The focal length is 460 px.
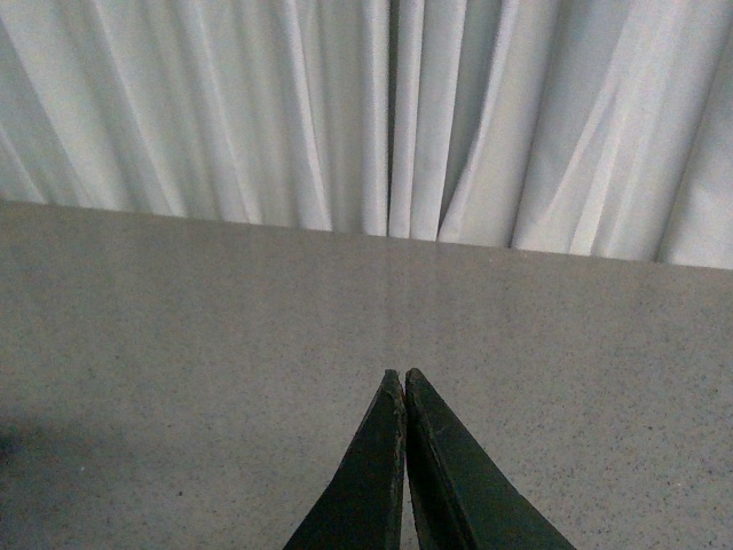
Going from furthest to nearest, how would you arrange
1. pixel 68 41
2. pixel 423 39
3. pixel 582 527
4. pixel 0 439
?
pixel 68 41 > pixel 423 39 > pixel 0 439 > pixel 582 527

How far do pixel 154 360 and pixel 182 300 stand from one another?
0.109 meters

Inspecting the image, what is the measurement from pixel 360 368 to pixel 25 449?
0.289 meters

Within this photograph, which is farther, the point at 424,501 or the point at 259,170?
the point at 259,170

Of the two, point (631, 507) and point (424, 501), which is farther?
point (631, 507)

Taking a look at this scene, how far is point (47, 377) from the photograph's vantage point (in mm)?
445

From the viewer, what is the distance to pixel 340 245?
677mm

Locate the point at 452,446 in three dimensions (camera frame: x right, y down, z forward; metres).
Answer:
(0.014, 0.027, 0.074)

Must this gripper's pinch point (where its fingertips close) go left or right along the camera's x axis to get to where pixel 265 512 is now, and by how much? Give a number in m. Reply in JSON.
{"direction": "left", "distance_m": 0.080}

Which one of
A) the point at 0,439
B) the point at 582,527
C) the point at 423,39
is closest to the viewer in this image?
the point at 582,527

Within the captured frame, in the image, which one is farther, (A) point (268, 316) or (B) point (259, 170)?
(B) point (259, 170)

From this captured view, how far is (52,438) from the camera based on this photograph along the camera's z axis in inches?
15.03

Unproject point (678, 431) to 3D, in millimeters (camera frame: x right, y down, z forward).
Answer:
(254, 123, 368)

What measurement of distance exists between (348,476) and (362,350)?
404 millimetres

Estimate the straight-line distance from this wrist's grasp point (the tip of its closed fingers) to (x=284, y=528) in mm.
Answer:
263

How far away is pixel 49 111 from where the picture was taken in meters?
0.704

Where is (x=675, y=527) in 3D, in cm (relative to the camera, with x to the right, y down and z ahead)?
(20.6, 16.5, 30.2)

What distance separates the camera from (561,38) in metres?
0.480

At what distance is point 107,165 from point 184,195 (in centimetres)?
15.0

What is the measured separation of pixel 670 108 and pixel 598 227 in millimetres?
157

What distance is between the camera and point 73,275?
61.5cm

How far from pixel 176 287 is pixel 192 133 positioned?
26.4 centimetres

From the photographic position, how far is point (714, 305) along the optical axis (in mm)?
516

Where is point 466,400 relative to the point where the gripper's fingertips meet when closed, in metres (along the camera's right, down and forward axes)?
(0.081, 0.084, 0.305)

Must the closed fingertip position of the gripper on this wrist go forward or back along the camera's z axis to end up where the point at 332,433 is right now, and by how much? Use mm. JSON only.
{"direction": "forward", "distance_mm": 277}

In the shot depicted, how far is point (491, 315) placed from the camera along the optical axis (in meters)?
0.512

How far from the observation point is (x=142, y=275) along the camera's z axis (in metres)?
0.612
